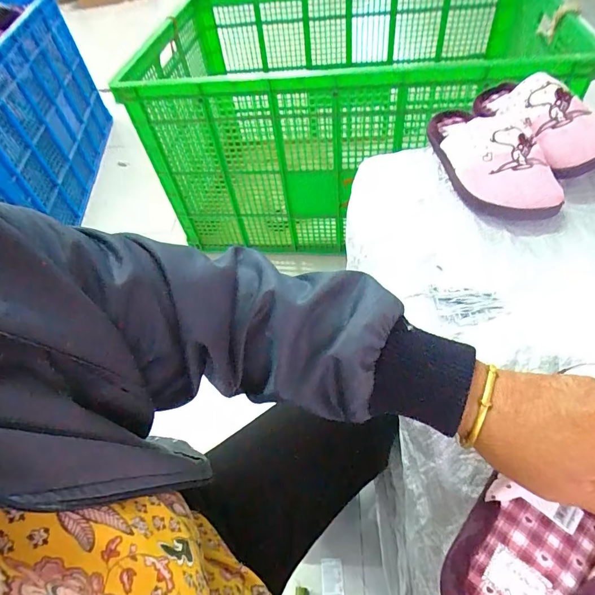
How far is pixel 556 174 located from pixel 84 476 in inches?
22.81

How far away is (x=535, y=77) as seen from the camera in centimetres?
50.3

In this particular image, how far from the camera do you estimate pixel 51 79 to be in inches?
51.68

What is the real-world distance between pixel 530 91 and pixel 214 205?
2.655 ft

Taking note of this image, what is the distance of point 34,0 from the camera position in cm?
126.2

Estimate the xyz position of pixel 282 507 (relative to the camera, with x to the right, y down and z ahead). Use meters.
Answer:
(-0.018, 0.251, 0.464)

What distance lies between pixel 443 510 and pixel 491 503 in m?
0.043

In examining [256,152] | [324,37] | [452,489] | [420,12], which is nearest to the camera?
[452,489]

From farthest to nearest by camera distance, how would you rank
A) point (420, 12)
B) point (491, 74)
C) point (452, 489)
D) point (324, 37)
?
point (324, 37) > point (420, 12) > point (491, 74) > point (452, 489)

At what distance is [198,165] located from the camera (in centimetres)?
100.6

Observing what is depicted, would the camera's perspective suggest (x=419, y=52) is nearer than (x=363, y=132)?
No

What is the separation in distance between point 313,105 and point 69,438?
2.769 ft

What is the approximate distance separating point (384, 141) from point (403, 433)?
27.95 inches

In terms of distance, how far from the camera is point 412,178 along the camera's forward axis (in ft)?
1.790

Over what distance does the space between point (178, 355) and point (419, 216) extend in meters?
0.369

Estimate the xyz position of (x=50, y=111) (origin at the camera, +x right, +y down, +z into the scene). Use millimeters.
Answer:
(-829, -625, 1301)

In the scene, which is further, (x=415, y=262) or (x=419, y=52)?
(x=419, y=52)

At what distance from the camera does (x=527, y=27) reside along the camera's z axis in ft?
3.795

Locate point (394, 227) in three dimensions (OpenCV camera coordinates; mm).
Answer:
(129, -92, 512)

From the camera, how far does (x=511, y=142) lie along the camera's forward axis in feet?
1.567

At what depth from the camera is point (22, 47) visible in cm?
125.3

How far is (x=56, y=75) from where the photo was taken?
1.319m

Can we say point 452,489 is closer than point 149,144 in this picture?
Yes
